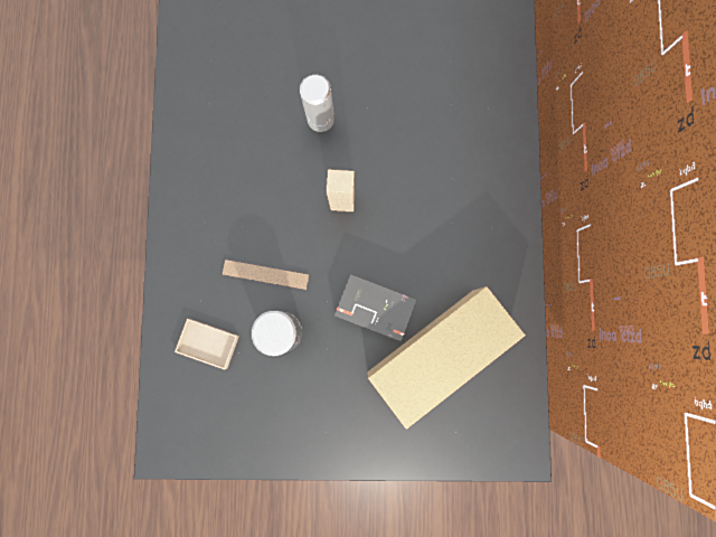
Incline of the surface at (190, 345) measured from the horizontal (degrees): 0
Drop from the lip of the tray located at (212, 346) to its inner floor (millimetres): 16
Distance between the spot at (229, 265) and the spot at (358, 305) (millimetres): 258
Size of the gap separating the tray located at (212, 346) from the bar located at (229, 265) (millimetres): 99
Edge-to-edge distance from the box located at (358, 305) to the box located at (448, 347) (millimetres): 10
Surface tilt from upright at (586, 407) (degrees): 0
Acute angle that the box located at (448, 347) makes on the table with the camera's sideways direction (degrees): 37
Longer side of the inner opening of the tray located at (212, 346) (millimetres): 93
